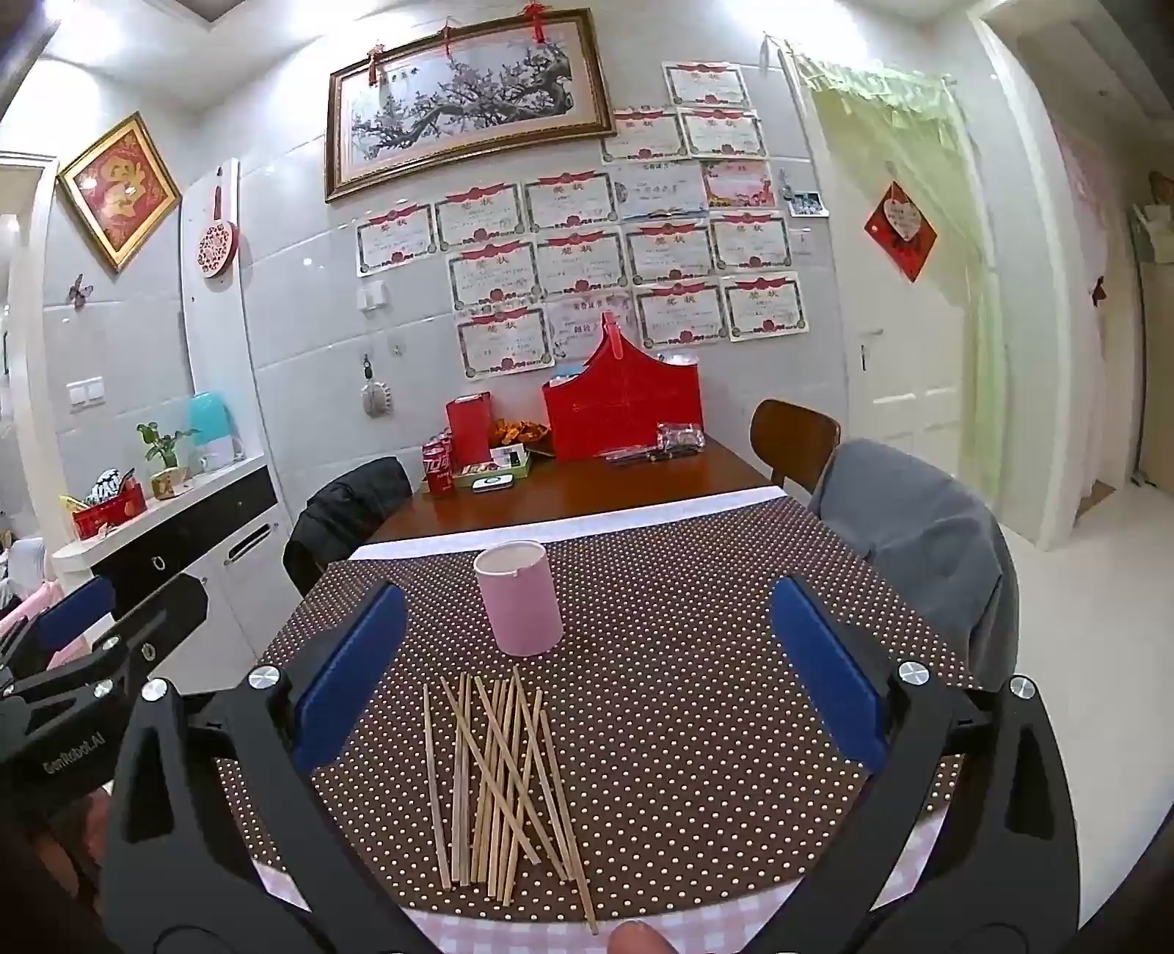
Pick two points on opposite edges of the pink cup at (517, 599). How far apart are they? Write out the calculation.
Physical size: about 7.7 cm
Opposite edges: (485, 608), (554, 589)
Size in the image = sqrt((554 - 485)^2 + (608 - 589)^2) = 72 px
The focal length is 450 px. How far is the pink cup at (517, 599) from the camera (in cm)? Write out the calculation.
Distance = focal length * physical size / size in the image = 450 * 7.7 / 72 = 48.1 cm
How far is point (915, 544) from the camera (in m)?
0.490
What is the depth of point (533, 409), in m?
1.376
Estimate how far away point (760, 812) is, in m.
0.231
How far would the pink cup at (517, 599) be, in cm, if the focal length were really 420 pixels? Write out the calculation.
Distance = focal length * physical size / size in the image = 420 * 7.7 / 72 = 44.9 cm
